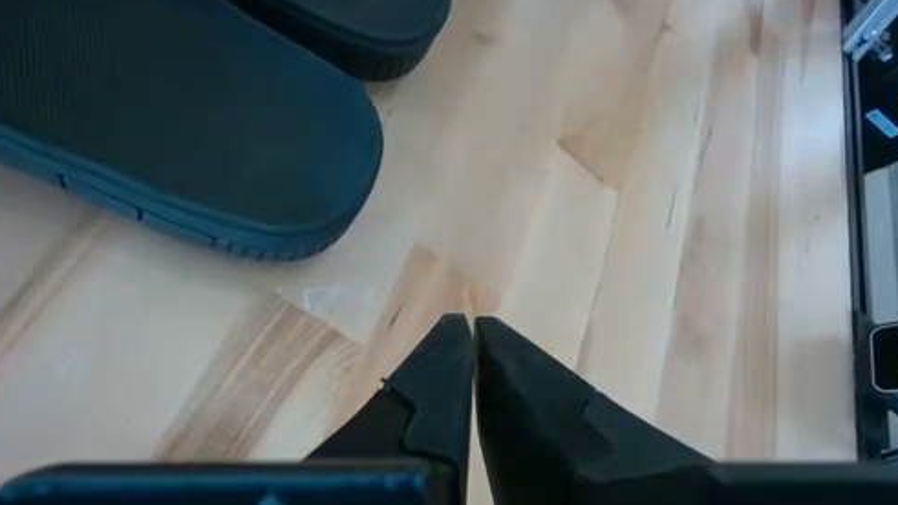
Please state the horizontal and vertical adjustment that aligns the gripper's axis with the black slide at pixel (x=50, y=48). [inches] 4.8 inches left / 1.9 inches up.
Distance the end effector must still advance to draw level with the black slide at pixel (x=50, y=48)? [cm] 9.1 centimetres.
